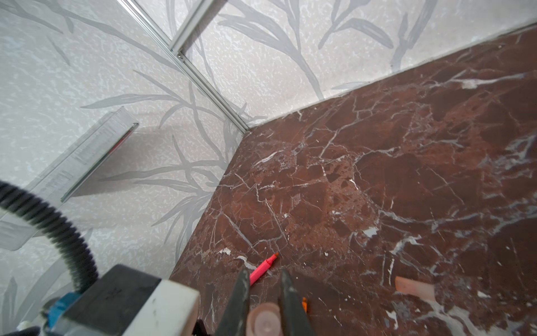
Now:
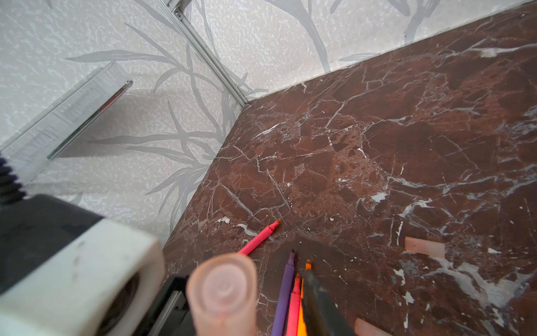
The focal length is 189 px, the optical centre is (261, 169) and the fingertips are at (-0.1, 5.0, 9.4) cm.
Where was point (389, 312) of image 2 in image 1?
out of view
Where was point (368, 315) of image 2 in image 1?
out of view
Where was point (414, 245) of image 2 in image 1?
[404, 287]
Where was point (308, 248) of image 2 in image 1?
[304, 284]
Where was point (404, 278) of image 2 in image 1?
[396, 321]
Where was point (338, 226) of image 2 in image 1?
[332, 262]
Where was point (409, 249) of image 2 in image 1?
[400, 290]
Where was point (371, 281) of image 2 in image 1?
[364, 323]
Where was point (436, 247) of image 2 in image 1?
[426, 289]
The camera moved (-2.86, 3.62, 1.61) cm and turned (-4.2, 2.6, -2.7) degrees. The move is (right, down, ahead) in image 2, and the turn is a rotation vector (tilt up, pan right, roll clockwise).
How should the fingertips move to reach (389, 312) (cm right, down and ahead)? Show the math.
In image 1: out of view, so can't triangulate
Estimated depth ≈ 21.7 cm
Right of the camera ≈ 14.8 cm
Down from the camera ≈ 15.3 cm
From the fingertips = (right, down, depth) - fingertips = (14.8, 15.3, 21.7) - (-0.1, 5.0, 9.4) = (14.9, 10.3, 12.3) cm
Between the fingers? no
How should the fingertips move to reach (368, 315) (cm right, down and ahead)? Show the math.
In image 1: out of view, so can't triangulate
Estimated depth ≈ 22.6 cm
Right of the camera ≈ 12.8 cm
Down from the camera ≈ 16.3 cm
From the fingertips = (right, down, depth) - fingertips = (12.8, 16.3, 22.6) - (-0.1, 5.0, 9.4) = (12.9, 11.3, 13.2) cm
Between the fingers? no
